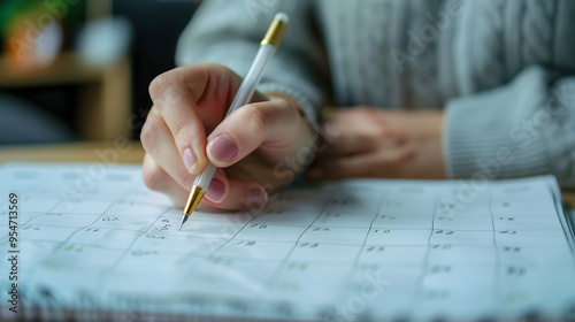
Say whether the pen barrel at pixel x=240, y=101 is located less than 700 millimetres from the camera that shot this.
Yes.

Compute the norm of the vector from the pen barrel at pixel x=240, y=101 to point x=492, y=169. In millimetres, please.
183

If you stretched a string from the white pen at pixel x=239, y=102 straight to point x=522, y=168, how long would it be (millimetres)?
196

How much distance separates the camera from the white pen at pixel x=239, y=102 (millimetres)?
495

